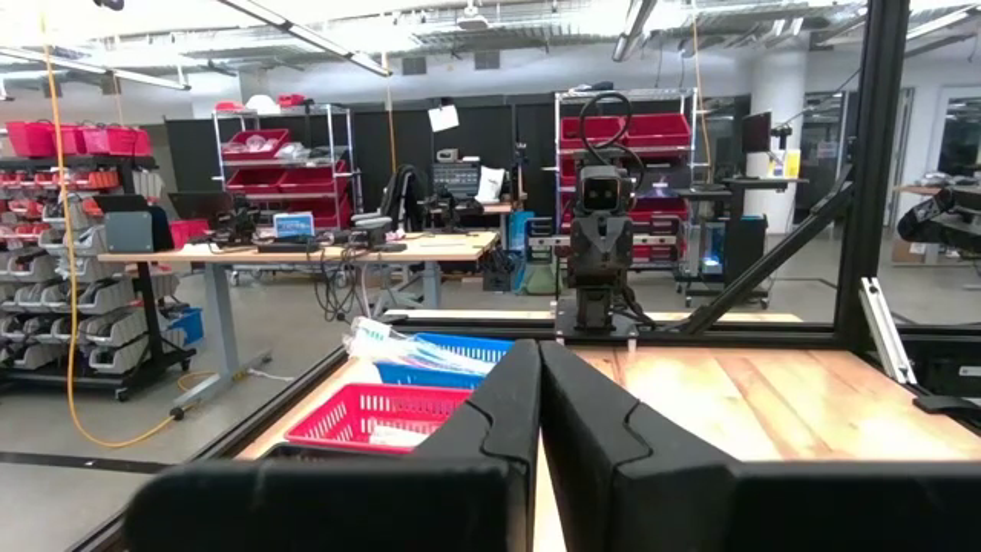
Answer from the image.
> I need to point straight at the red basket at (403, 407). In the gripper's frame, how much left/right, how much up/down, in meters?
Shift 0.102 meters to the left and 0.232 meters down.
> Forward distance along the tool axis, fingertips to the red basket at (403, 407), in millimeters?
It's 326 millimeters.
